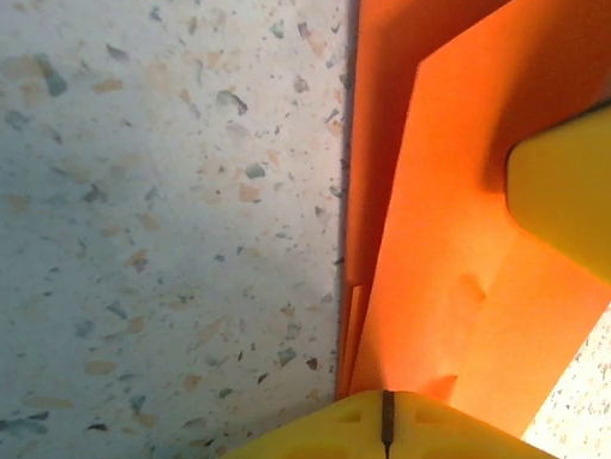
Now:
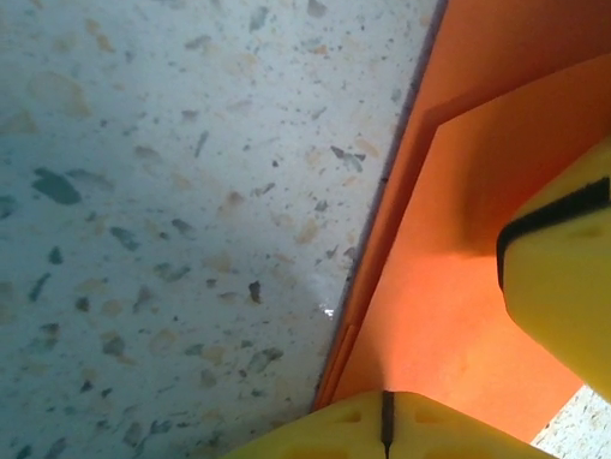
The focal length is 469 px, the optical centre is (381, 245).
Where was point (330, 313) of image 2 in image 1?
moved
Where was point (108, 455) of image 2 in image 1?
moved
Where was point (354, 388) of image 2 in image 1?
moved
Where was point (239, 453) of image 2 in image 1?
on the gripper
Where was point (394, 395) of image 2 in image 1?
on the gripper
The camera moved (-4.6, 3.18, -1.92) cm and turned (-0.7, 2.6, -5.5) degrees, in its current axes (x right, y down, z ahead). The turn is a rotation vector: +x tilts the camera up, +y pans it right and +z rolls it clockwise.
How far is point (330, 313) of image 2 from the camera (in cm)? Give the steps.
In image 1: it moved, so can't triangulate
Estimated depth ≈ 8.2 cm
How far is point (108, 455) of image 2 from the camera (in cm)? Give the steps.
In image 1: it moved, so can't triangulate
Estimated depth ≈ 6.5 cm
